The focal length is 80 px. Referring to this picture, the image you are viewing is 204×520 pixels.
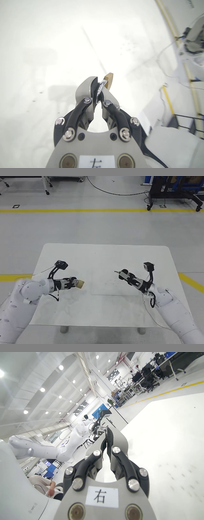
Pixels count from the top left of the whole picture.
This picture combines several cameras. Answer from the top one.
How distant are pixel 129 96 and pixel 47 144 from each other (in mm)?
295

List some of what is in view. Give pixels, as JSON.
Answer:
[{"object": "silver shackle", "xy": [102, 84]}]

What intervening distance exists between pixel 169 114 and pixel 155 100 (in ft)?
2.189

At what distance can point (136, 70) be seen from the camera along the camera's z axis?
31.8 cm

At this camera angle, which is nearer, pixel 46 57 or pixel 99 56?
pixel 46 57

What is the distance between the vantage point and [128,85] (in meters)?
0.297

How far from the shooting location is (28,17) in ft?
0.538

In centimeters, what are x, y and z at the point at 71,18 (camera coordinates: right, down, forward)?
(-7.9, -18.8, 20.9)

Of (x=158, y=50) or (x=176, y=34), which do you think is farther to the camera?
(x=176, y=34)

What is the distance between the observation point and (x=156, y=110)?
1.502 metres

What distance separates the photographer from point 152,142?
0.354m

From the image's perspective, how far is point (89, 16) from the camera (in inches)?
9.12

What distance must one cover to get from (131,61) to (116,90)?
0.137m

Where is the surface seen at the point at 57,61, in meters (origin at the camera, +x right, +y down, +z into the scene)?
(-0.108, -0.057, 0.193)

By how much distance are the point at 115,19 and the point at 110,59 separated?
0.523ft

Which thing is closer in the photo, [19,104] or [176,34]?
[19,104]

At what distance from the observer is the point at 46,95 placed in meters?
0.182

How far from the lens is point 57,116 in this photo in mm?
191
